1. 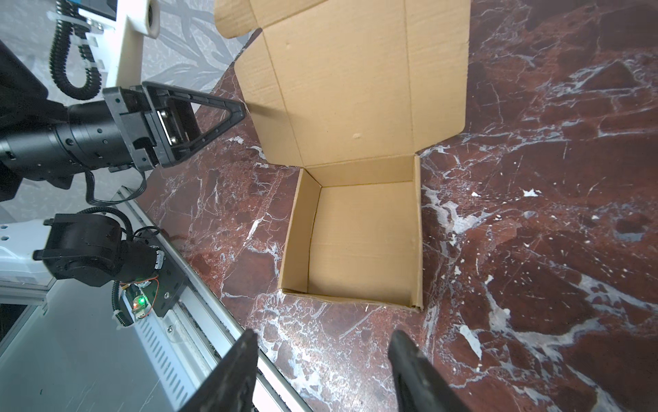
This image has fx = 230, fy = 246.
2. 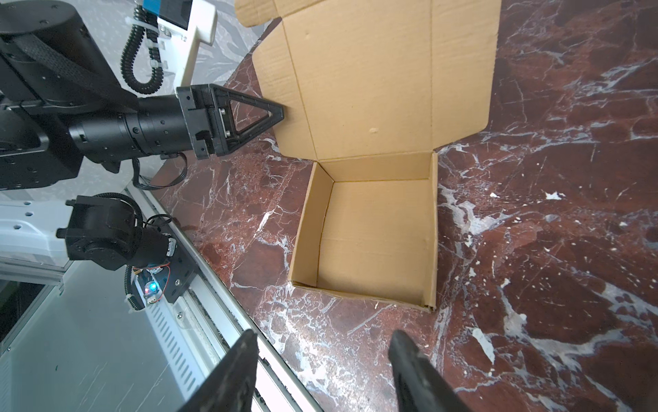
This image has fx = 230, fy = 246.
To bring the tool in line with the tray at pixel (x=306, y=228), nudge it left.
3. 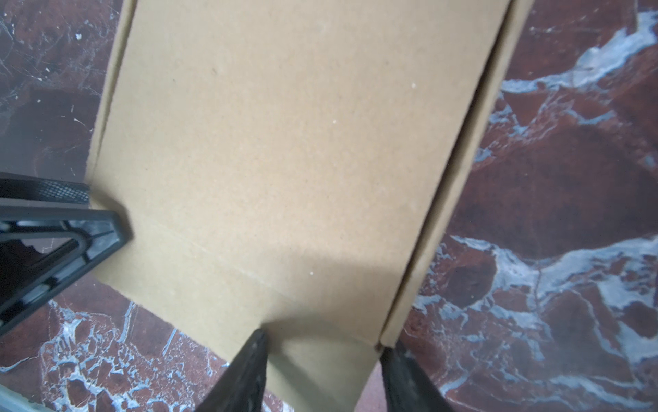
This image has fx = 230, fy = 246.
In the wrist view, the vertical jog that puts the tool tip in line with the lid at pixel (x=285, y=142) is 6.9 centimetres up.
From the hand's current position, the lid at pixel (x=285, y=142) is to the left.
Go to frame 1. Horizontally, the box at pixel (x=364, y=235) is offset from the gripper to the right.
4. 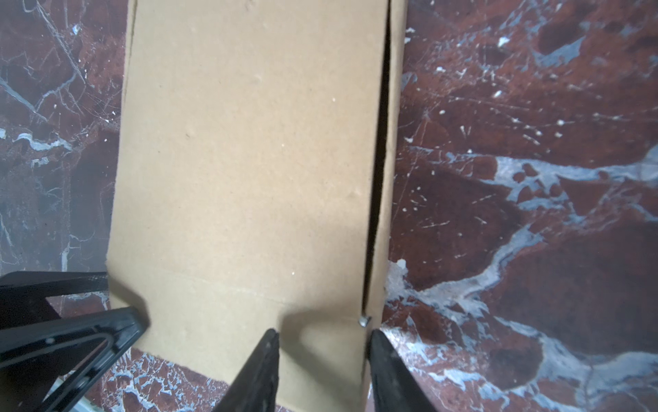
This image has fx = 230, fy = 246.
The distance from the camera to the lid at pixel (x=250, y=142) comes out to 10.6 centimetres.
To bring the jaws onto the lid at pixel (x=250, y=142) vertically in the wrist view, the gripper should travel 6.4 centimetres up.
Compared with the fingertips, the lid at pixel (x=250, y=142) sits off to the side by 3.1 centimetres to the left.
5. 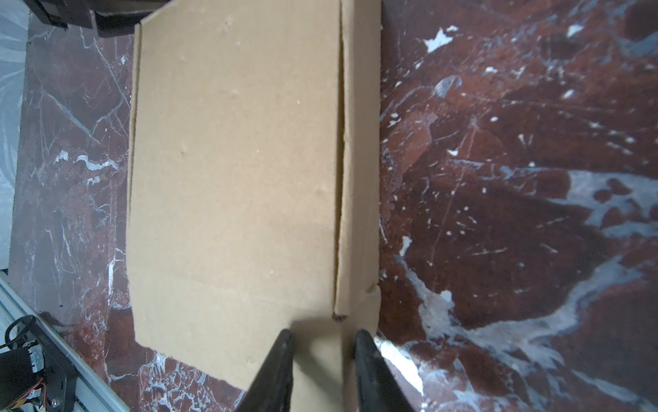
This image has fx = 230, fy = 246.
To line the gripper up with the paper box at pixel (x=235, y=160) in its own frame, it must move 5.7 centimetres up.
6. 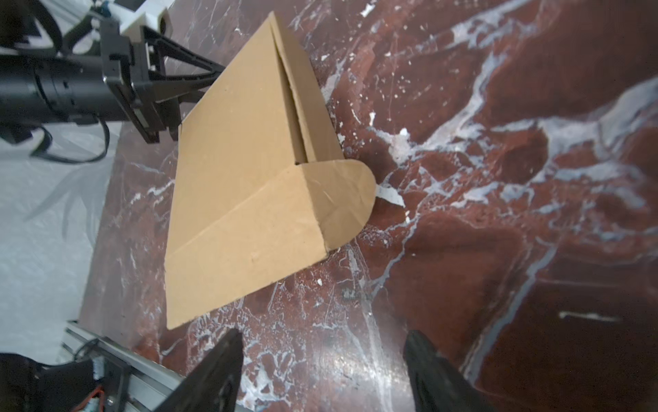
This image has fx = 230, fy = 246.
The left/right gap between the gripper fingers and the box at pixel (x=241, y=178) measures 5.1 centimetres to the left.
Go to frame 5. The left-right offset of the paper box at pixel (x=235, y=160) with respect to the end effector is 3.9 centimetres to the left.
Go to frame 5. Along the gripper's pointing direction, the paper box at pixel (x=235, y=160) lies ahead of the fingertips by 4.6 centimetres.
